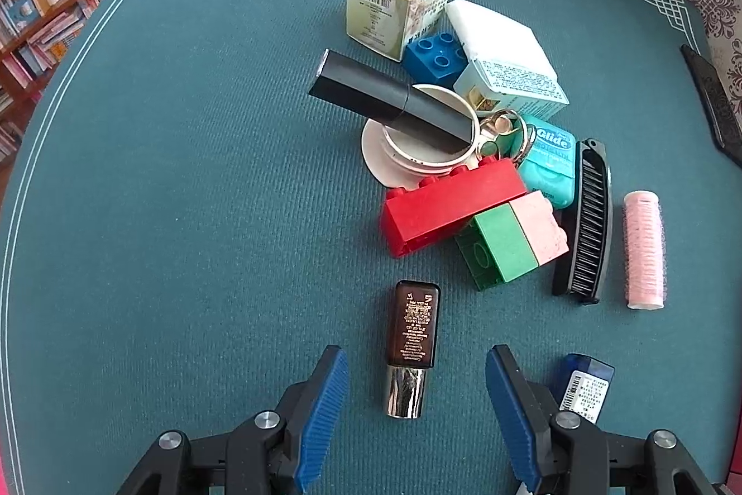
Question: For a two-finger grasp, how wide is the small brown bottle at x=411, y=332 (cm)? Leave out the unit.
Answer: 1.9

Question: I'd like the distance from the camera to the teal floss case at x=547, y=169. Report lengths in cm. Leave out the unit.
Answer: 16.7

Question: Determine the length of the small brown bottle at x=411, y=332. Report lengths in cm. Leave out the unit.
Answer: 5.8

